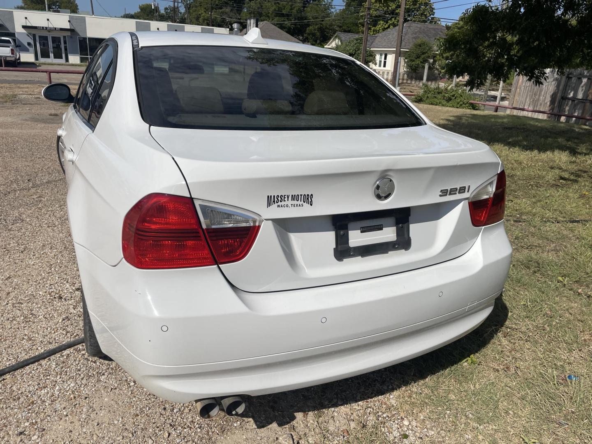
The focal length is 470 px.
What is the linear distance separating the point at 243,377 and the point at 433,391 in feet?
4.04

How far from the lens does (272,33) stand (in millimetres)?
56031

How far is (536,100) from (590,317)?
1662 cm

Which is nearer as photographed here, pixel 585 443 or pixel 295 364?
pixel 295 364

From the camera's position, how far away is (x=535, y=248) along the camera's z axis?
416 cm

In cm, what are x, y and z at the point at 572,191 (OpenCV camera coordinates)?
(358, -39, 604)

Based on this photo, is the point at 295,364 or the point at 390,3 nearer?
the point at 295,364

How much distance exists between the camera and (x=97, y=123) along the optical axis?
235 cm

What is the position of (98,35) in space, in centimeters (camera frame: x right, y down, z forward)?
(-1893, -1791, 4469)

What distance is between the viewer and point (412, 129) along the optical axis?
8.10ft

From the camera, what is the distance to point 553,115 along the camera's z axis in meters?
16.1

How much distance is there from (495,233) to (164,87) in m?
1.76

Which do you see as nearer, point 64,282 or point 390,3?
point 64,282

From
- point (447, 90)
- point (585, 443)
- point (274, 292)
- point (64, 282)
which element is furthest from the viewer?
point (447, 90)

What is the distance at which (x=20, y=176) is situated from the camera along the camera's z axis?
6.09m

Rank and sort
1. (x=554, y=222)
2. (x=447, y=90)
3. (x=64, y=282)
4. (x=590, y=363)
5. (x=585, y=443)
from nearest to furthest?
(x=585, y=443), (x=590, y=363), (x=64, y=282), (x=554, y=222), (x=447, y=90)

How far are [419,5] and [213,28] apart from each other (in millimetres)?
32566

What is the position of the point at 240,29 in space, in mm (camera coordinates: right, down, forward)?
(-557, -1925, 4660)

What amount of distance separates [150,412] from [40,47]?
49895 mm

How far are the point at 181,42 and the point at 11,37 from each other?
4928 cm

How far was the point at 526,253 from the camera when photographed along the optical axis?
405 cm

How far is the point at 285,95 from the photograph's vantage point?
2465 millimetres

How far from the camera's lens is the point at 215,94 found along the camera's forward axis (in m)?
2.31
